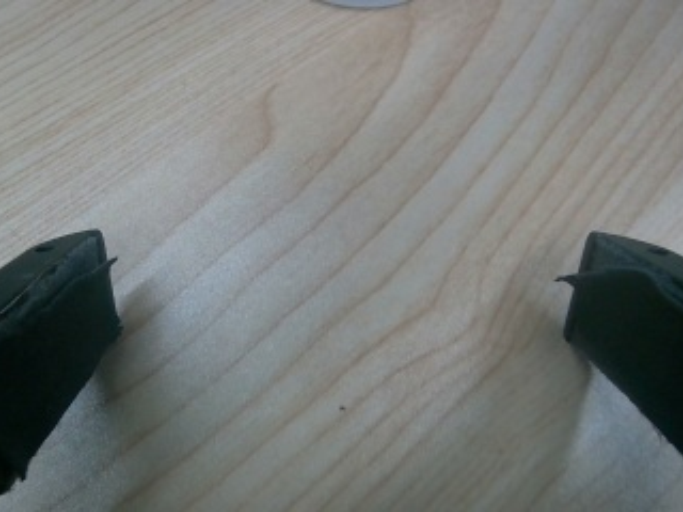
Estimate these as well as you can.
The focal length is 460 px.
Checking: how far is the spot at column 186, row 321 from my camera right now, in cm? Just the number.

9.3

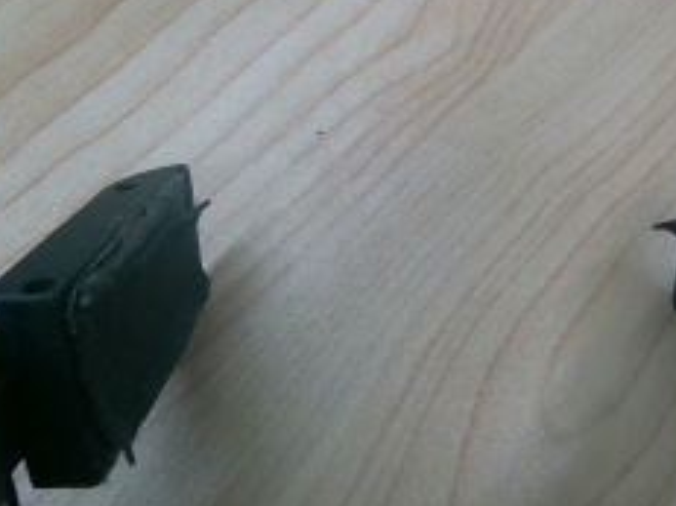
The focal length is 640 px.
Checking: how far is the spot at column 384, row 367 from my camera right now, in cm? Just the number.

9.8

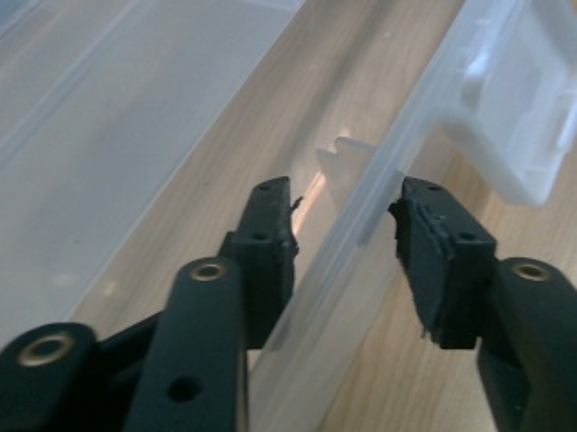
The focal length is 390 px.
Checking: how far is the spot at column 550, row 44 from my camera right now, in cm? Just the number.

13.2

